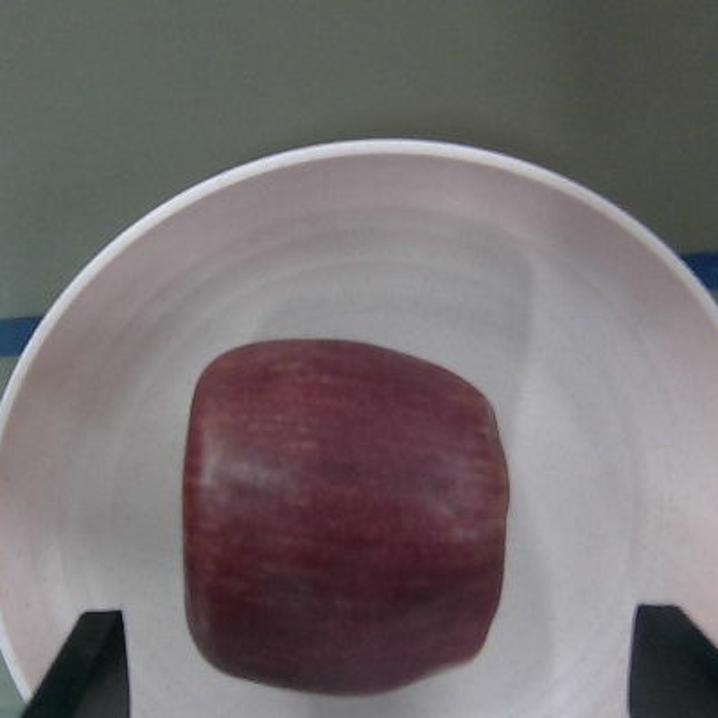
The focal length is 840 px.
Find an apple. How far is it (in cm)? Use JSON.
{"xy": [347, 474], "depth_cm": 15.3}
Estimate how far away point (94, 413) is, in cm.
21.5
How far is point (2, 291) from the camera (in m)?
0.220
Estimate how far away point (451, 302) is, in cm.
21.6
